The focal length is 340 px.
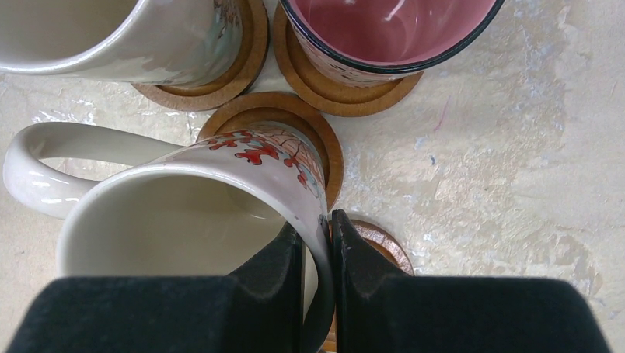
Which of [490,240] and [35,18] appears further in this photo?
[490,240]

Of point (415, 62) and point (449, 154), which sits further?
point (449, 154)

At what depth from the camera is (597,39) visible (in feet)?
0.77

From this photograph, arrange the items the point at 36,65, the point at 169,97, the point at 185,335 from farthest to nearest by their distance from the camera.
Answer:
the point at 169,97 > the point at 36,65 > the point at 185,335

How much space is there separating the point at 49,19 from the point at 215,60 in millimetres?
75

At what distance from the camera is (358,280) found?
0.07m

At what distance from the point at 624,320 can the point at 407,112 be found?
0.26 metres

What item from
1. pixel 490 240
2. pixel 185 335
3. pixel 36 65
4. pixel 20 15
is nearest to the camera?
pixel 185 335

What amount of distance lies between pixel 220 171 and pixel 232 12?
0.14 metres

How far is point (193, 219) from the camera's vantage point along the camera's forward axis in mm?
179

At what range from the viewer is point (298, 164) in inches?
5.69

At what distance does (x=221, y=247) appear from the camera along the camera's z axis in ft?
0.62

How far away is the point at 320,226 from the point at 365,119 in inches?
5.94

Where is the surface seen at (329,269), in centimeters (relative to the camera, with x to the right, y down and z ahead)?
(0.6, 3.0, 10.9)

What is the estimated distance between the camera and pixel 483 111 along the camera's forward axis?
9.69 inches

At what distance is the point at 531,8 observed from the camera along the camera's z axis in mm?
234

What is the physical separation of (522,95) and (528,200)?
81mm

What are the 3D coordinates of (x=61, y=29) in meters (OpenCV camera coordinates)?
(-0.115, -0.068, 0.158)

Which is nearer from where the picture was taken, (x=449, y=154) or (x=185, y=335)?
(x=185, y=335)

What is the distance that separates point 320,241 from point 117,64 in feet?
0.30

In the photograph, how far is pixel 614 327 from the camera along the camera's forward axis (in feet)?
0.90

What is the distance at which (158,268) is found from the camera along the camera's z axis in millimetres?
151

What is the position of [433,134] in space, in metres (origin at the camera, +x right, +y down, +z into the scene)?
(0.090, -0.031, 0.250)
